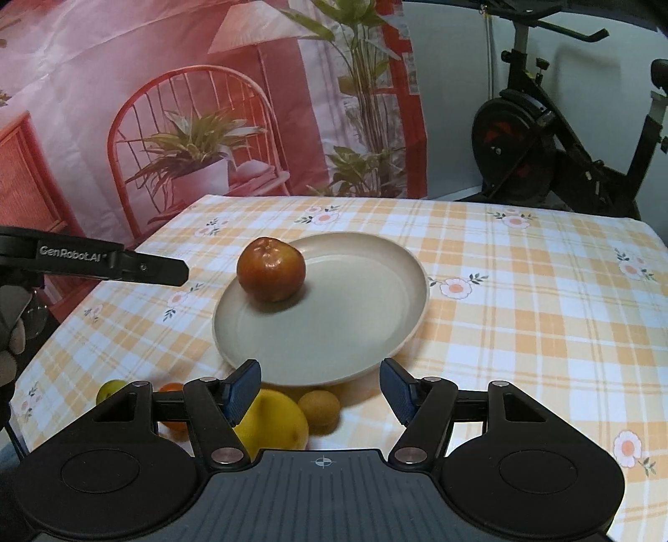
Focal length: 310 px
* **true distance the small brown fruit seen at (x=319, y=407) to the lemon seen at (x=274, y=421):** 35 millimeters
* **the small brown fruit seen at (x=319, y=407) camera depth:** 192 millimeters
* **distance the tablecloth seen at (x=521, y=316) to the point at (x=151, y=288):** 451 millimeters
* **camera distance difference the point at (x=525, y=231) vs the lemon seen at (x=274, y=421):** 153 millimeters
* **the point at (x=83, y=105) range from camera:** 426 millimeters
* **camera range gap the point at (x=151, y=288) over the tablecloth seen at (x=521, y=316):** 169 millimeters
